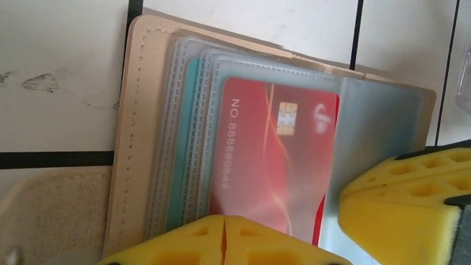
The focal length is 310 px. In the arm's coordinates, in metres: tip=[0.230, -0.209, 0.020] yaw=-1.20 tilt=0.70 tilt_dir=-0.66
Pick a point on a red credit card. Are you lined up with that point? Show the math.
Red credit card: at (277, 128)
Spot straight below the gripper: (203, 215)
Gap right in the picture ≈ 0.022 m
Gap up in the picture ≈ 0.028 m
Picture right, in the arm's axes = (cos(yaw), sin(yaw)) = (cos(-1.20), sin(-1.20)) = (0.362, -0.932)
Picture up, in the arm's axes = (-sin(yaw), cos(yaw)) = (0.932, 0.362)
Move = gap right × picture right + gap up × picture up = 0.022 × (0.362, -0.932) + 0.028 × (0.932, 0.362) = (0.034, -0.010) m
Goal = tip + move = (0.230, -0.209) + (0.034, -0.010) = (0.264, -0.219) m
Distance to move = √(0.034² + (-0.010)²) = 0.035 m
Lined up (within 0.02 m)? 0.035 ≥ 0.02, so no
